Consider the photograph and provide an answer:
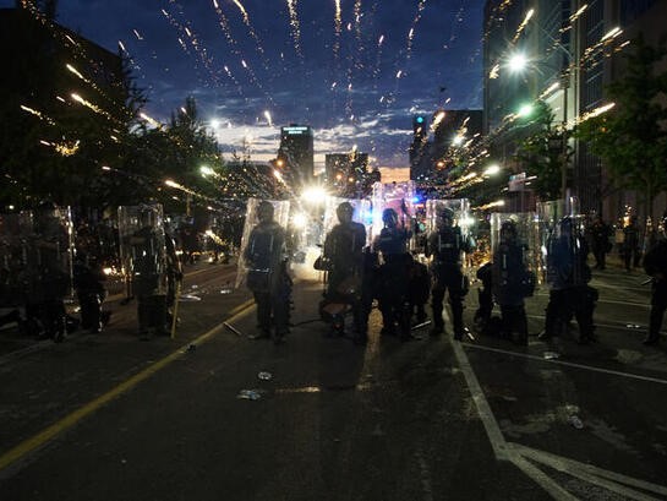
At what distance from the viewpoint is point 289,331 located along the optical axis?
9815mm

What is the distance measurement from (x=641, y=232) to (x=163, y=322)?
2637 cm

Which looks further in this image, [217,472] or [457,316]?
[457,316]

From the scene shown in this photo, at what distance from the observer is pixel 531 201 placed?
56.1 meters

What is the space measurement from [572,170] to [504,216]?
102ft

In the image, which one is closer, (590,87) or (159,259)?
(159,259)

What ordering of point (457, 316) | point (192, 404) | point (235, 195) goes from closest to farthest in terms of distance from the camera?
1. point (192, 404)
2. point (457, 316)
3. point (235, 195)

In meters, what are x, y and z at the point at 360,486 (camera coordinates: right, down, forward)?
(0.17, 1.51, 4.20)

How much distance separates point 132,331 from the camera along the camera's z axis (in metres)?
10.4

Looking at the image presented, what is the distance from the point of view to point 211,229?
113 ft

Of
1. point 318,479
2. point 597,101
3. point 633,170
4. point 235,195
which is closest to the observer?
point 318,479

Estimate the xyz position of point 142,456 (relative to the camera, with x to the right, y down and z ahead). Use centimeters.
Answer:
(-138, 148, 472)

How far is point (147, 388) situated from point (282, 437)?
2.13 m

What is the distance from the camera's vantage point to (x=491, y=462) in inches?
183

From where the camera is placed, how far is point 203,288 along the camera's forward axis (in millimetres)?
17128

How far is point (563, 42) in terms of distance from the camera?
46.5 meters

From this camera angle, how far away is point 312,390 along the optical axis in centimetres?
662

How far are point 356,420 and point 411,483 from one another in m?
1.35

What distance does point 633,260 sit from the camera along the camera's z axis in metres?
24.8

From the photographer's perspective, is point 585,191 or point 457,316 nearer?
point 457,316

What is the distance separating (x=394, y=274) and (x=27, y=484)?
6210 mm

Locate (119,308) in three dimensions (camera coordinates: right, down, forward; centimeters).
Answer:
(-438, 118, 1338)

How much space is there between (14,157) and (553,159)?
2636cm
